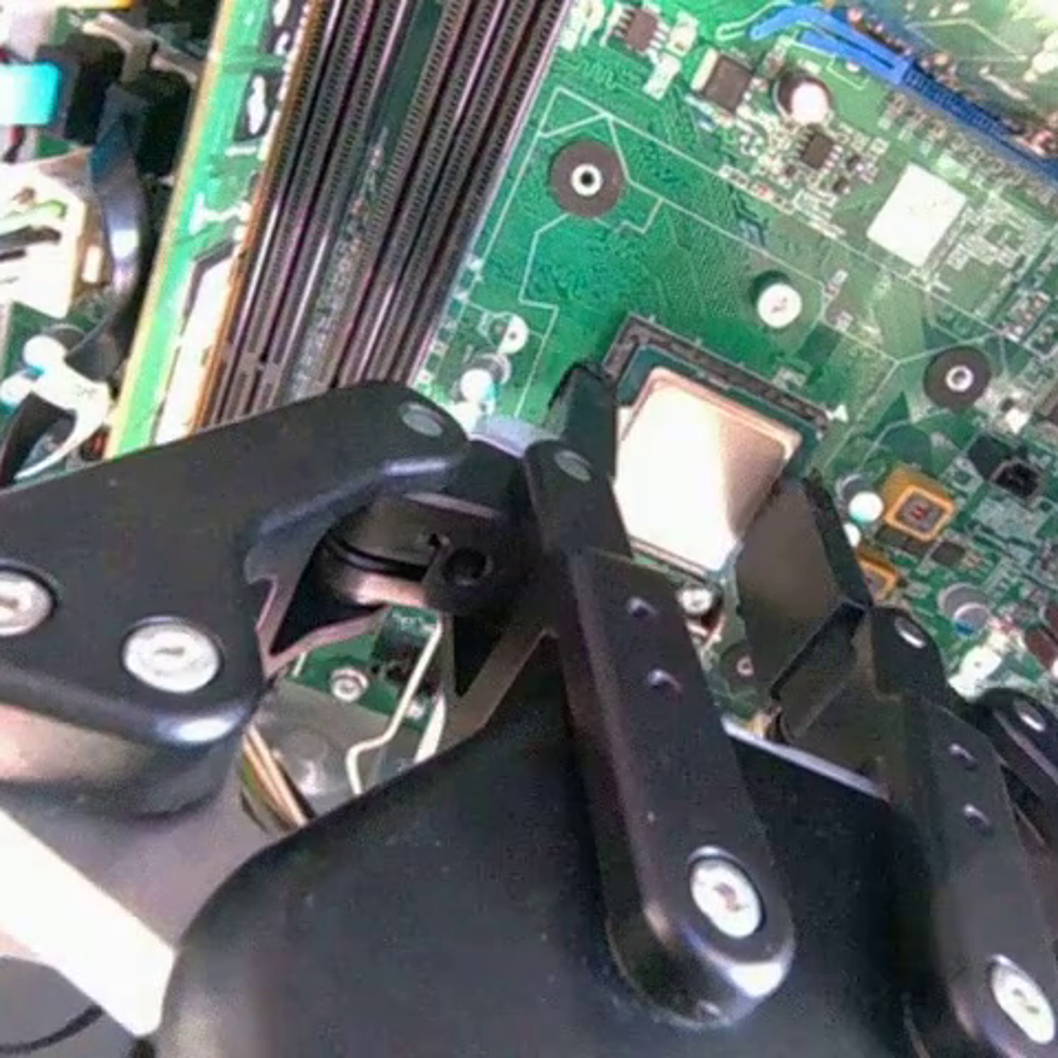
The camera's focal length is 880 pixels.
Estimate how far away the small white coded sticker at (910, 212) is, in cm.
14.7
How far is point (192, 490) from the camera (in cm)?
7.9
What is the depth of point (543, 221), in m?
0.143
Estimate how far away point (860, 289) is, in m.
0.149
